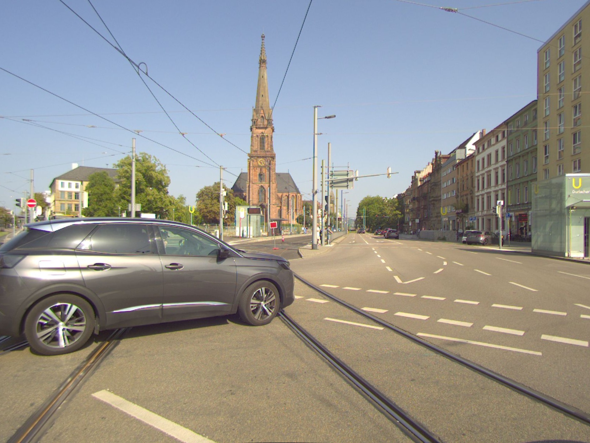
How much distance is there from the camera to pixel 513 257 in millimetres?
14444

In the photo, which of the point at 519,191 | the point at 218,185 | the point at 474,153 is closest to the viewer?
the point at 218,185

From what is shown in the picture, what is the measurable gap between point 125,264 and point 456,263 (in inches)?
427

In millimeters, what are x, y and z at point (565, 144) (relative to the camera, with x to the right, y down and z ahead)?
(28865, -7824, 39620)

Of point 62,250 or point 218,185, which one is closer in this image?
point 62,250

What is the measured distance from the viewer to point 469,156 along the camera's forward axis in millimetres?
71296

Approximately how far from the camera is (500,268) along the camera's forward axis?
1062 centimetres

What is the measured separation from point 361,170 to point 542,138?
1097 inches

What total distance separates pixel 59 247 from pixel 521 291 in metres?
7.97

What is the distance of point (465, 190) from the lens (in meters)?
73.4

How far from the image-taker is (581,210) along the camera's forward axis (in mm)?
19373

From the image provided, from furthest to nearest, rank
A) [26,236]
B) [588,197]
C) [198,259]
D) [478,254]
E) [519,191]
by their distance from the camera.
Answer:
[519,191]
[588,197]
[478,254]
[198,259]
[26,236]

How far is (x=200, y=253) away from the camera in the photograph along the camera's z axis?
199 inches

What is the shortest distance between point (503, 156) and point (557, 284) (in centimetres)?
5432

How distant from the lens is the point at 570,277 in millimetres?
9292

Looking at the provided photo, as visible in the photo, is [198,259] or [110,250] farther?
[198,259]

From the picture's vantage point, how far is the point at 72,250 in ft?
13.9

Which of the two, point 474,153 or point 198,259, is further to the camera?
point 474,153

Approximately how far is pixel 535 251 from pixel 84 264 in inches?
775

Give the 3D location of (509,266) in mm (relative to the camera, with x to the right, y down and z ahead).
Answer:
(6563, 1334, 11327)

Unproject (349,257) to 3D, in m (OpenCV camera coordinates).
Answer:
(2.12, 1.37, 14.36)

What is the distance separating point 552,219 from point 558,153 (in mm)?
26499

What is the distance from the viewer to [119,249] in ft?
14.6
